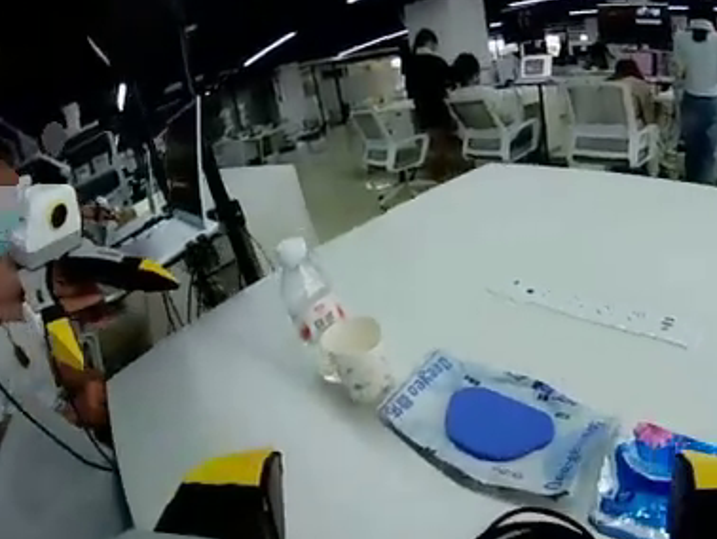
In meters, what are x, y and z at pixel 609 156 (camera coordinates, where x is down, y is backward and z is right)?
(-0.737, -2.083, 1.532)

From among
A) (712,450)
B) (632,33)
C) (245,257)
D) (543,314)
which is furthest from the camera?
(632,33)

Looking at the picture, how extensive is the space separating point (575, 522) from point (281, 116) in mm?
5868

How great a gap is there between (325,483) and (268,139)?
18.485 ft

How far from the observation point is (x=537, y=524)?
234 mm

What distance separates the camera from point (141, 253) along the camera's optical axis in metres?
0.794

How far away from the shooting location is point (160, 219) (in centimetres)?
144.5

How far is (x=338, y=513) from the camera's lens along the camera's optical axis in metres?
0.314

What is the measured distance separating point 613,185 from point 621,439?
29.69 inches

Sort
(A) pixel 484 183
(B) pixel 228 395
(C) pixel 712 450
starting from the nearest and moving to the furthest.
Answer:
(C) pixel 712 450 < (B) pixel 228 395 < (A) pixel 484 183

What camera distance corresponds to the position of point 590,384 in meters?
0.343

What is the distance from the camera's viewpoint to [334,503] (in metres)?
0.325

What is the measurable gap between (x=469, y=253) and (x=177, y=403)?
1.783 feet

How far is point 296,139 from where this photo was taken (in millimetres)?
5542

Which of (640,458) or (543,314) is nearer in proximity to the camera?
(640,458)

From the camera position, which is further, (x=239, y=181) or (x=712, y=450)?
(x=239, y=181)

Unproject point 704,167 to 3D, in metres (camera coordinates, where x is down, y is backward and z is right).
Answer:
(-0.714, -1.846, 2.212)

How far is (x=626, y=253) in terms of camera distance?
525 mm

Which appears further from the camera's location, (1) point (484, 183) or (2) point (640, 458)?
(1) point (484, 183)

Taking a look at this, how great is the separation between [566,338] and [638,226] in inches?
13.67

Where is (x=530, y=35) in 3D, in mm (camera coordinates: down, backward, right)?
(-2167, -2953, 1411)

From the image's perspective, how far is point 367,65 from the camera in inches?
207.05

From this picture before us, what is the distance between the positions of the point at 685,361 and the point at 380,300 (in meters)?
0.440
